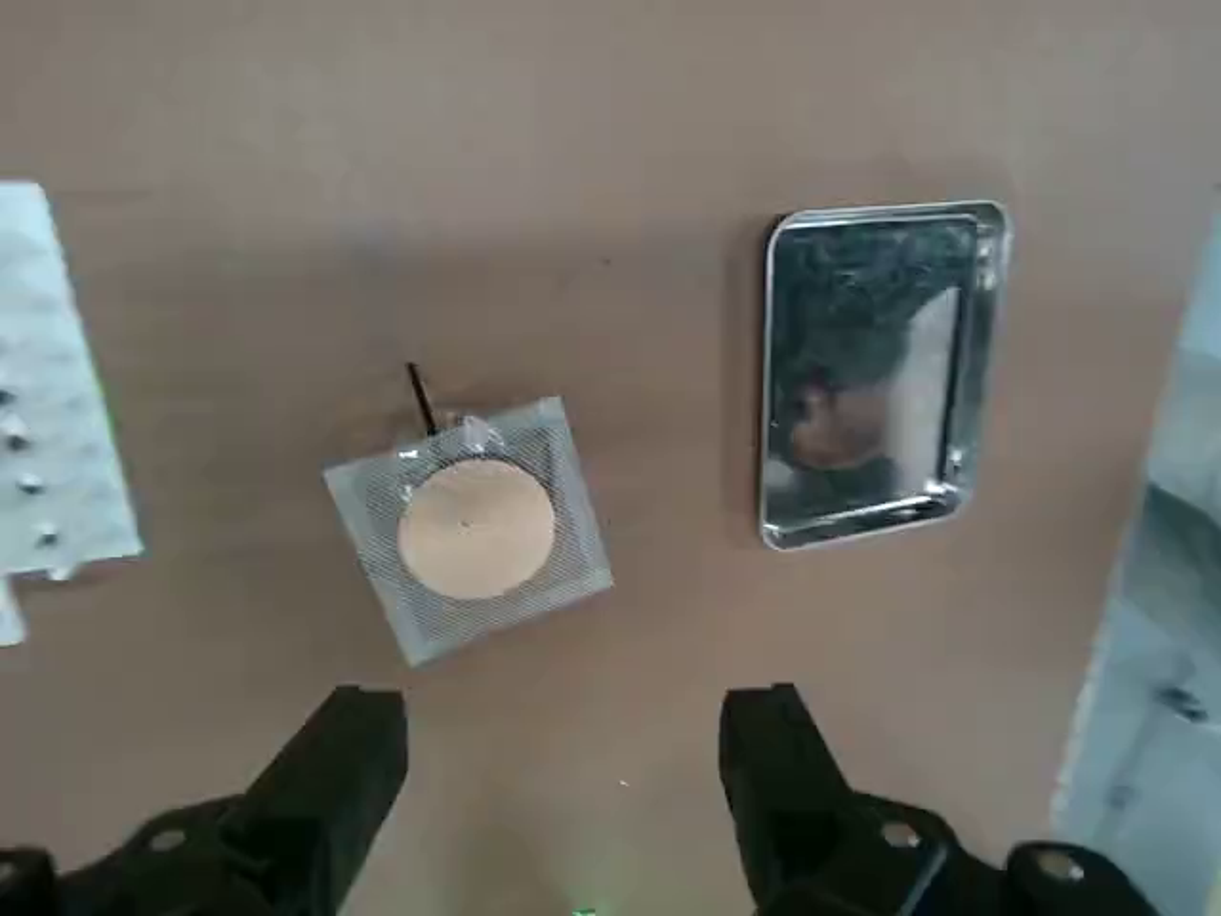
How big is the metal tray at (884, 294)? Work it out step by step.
Actual size ≈ 26.4 cm
Edges: (879, 530), (889, 206)
Apparent size = sqrt((889 - 879)^2 + (530 - 206)^2) = 324 px
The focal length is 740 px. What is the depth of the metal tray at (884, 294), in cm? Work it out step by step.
Depth = focal length * actual size / apparent size = 740 * 26.4 / 324 = 60.3 cm
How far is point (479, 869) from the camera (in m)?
0.646
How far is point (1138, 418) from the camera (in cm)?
69.8
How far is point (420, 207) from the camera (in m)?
0.447
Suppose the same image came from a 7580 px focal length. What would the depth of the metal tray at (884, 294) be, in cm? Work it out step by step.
Depth = focal length * actual size / apparent size = 7580 * 26.4 / 324 = 617.6 cm
